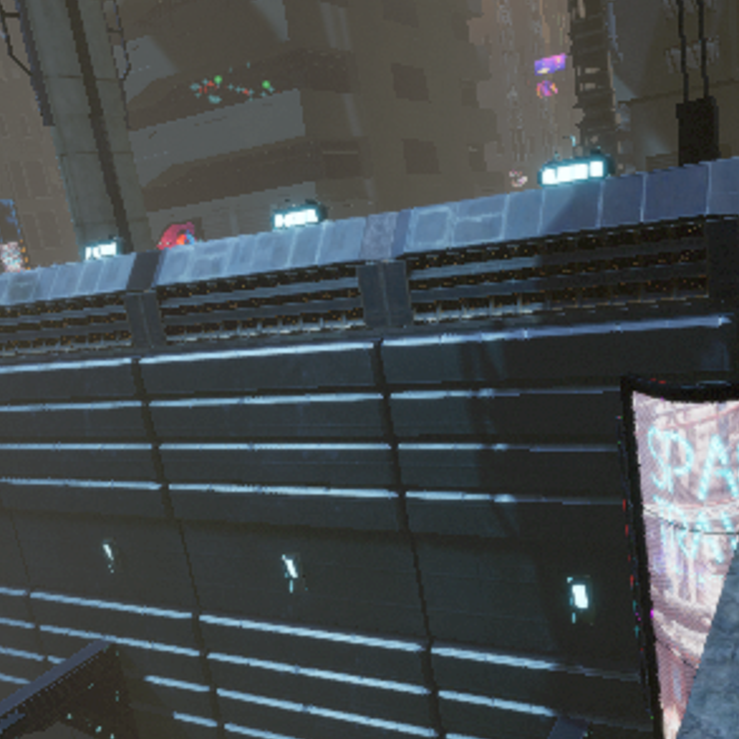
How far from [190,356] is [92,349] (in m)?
3.81

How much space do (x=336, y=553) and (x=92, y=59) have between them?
47.0 ft

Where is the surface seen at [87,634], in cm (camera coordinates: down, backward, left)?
(678, -2089, 712)

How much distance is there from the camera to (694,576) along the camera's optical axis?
40.6ft

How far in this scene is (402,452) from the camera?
1450 cm

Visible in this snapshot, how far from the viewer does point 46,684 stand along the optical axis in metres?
18.7

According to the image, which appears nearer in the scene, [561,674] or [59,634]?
[561,674]

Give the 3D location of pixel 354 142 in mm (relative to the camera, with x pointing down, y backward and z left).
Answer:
(-8530, -31058, 450)

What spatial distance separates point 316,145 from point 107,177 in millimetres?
9260

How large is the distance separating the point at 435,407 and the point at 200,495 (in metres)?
6.24

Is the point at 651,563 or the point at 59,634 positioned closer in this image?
the point at 651,563

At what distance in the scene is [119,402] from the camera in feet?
59.7

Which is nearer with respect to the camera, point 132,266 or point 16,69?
point 132,266

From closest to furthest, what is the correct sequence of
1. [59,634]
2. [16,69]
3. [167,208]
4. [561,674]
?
1. [561,674]
2. [59,634]
3. [167,208]
4. [16,69]

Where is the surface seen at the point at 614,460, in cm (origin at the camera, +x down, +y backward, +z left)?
(145, -1244, -390)

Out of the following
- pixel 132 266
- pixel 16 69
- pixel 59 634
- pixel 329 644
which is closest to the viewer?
pixel 329 644

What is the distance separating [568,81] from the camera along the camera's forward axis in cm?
5989

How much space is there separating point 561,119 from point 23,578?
51635 millimetres

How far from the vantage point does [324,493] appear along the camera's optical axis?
51.5ft

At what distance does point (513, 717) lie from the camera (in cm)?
1458

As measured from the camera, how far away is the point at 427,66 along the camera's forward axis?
117 ft

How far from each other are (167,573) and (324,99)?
1738 cm

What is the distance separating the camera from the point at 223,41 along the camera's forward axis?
93.7 feet
